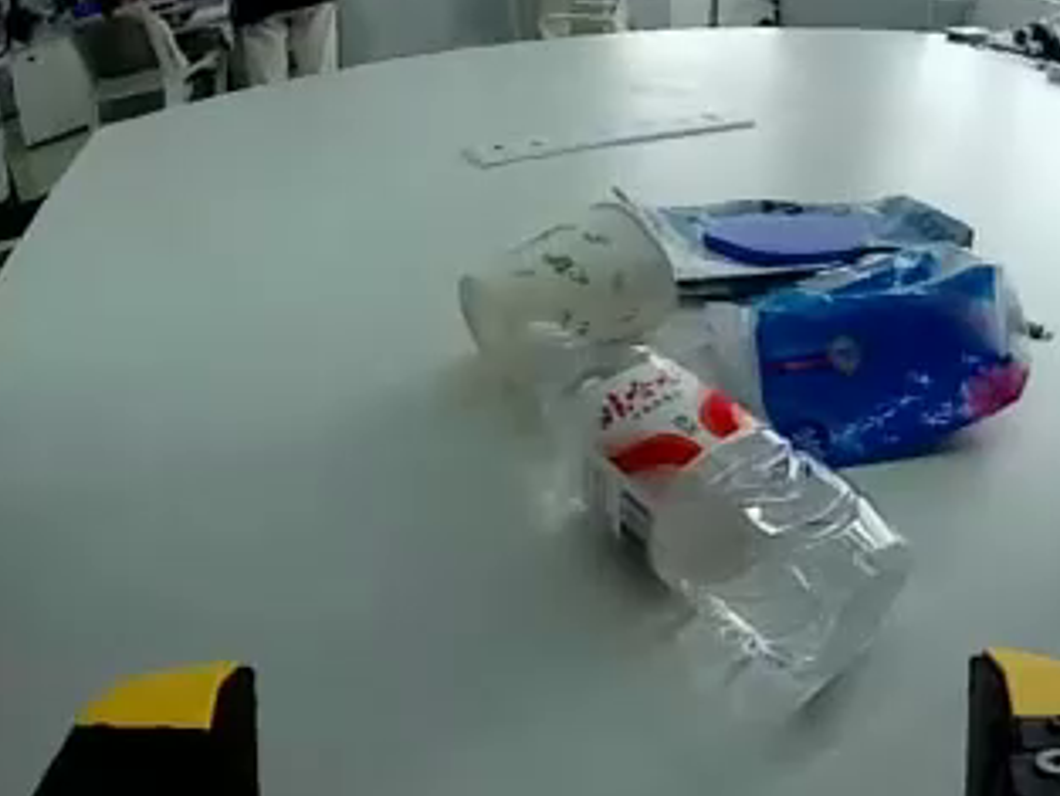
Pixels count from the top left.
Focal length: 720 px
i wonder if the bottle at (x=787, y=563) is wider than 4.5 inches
No.
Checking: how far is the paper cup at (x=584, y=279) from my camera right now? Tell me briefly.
About 12.2 inches from the camera.
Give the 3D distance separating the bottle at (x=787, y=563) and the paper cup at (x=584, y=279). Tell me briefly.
About 6.3 inches, straight-line.
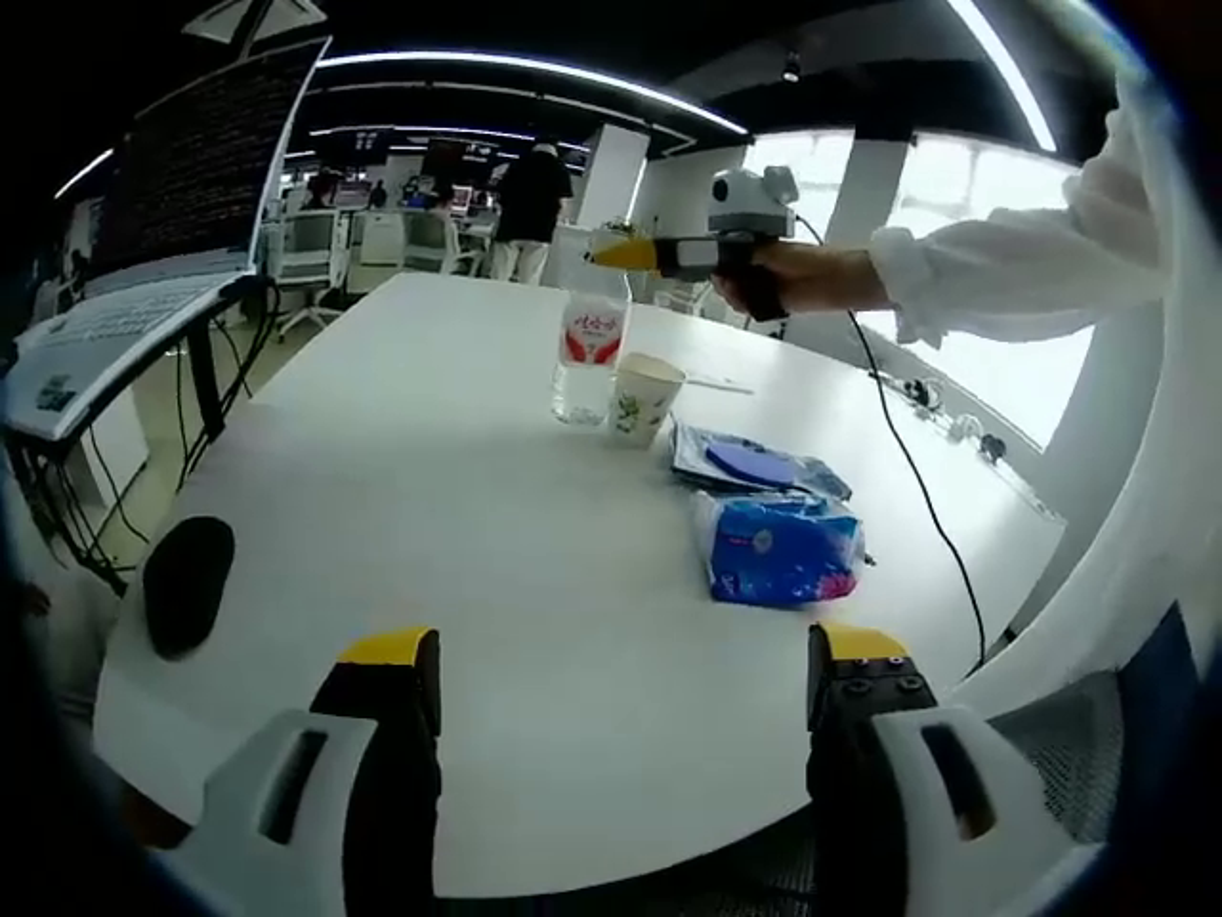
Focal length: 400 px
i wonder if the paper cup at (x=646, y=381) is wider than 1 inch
Yes.
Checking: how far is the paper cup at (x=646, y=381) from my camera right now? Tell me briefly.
About 14.9 inches from the camera.
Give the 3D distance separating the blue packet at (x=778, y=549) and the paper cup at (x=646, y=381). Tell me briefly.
About 7.7 inches, straight-line.
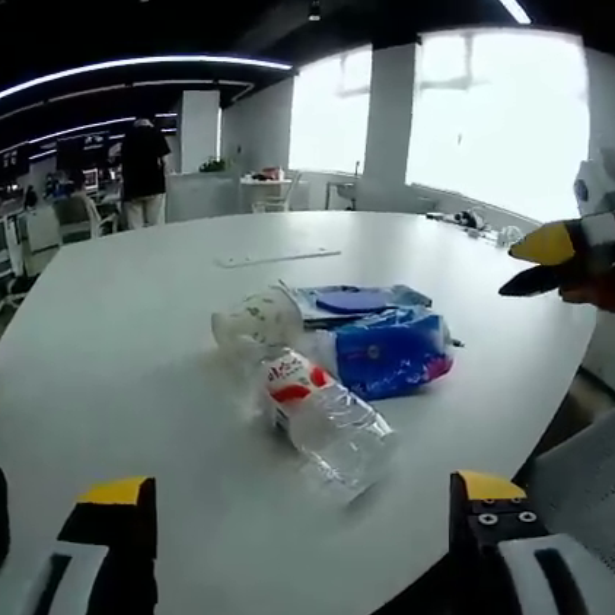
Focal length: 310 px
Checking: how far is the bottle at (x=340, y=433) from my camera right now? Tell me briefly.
About 7.9 inches from the camera.
